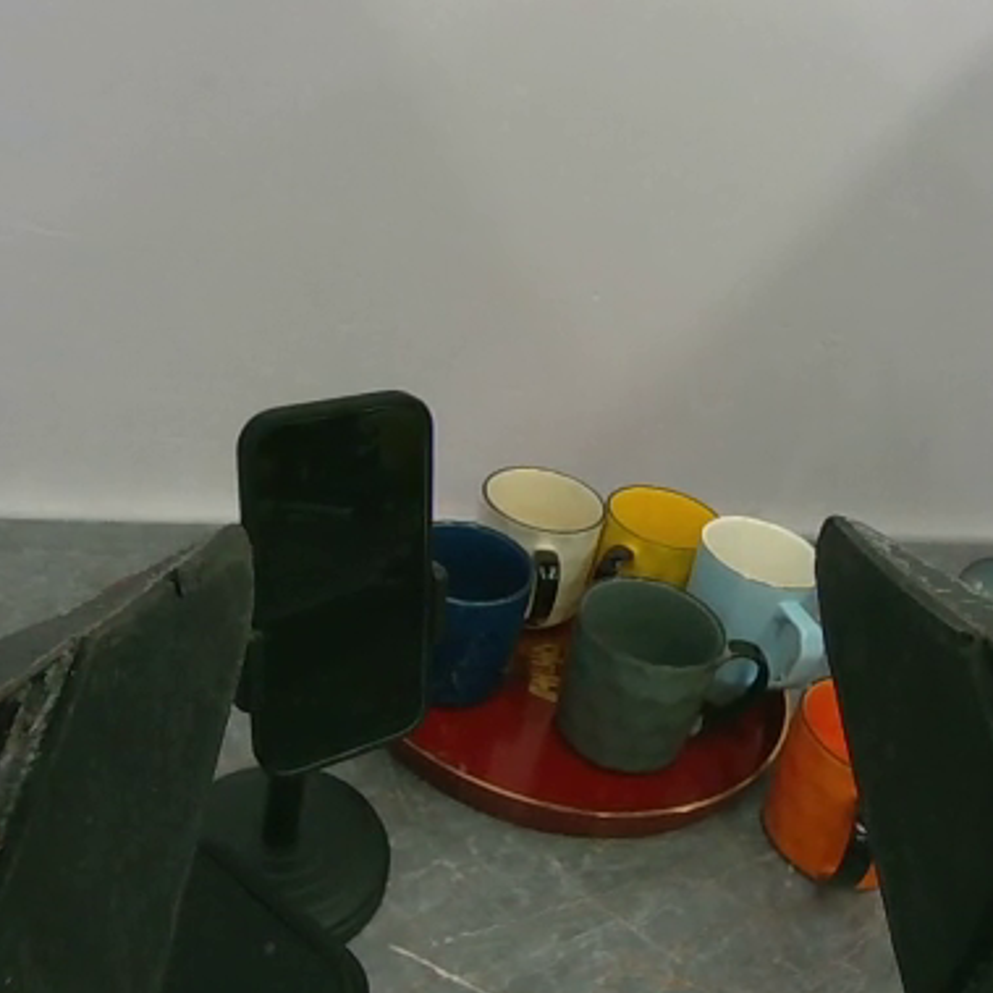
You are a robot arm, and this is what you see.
Input: How far does the hand have to reach forward to get level with the stand at (305, 831), in inches?
Output: approximately 3.4 inches
Input: From the wrist camera view, how far is the phone at (334, 472) from the fingertips, in inches?
Output: approximately 9.4 inches
Input: Left or right of the claw is the stand at (305, 831)?
Output: left
